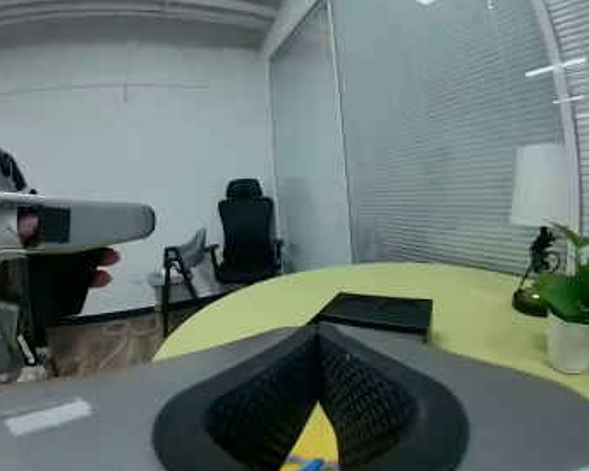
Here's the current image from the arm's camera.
| depth at the surface at (531, 119) (cm) | 54 |
| nearer to lens (the surface at (162, 200) / the surface at (485, 282)) | surface at (485, 282) |
| camera-to-surface at (220, 64) distance (cm) | 222 |
| the surface at (313, 129) camera range (cm) | 167 |
